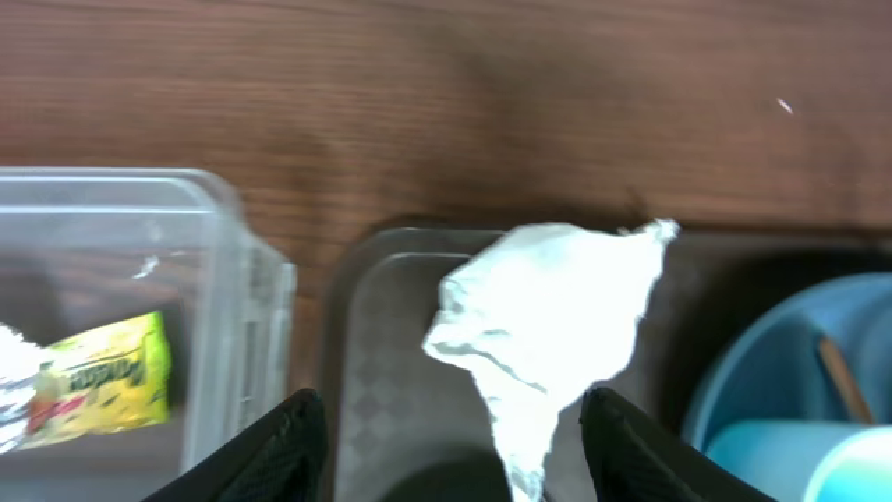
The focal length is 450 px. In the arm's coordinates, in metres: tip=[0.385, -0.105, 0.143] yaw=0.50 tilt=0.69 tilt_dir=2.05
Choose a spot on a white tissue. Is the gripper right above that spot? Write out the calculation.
White tissue: pixel (544, 304)
Spot straight below the gripper: (442, 379)
Gap right in the image ~ 0.048 m
Gap up in the image ~ 0.036 m
Image right, in the arm's axes = (cos(yaw), sin(yaw)) = (cos(0.50), sin(0.50)) = (0.878, 0.479)
Image up, in the arm's axes = (-sin(yaw), cos(yaw)) = (-0.479, 0.878)
Move = gap right * image right + gap up * image up = 0.048 * (0.878, 0.479) + 0.036 * (-0.479, 0.878) = (0.025, 0.055) m
Goal = tip + move = (0.385, -0.105) + (0.025, 0.055) = (0.410, -0.050) m
Distance to move = sqrt(0.025**2 + 0.055**2) = 0.060 m
Lined up (within 0.02 m)? 0.060 >= 0.02, so no
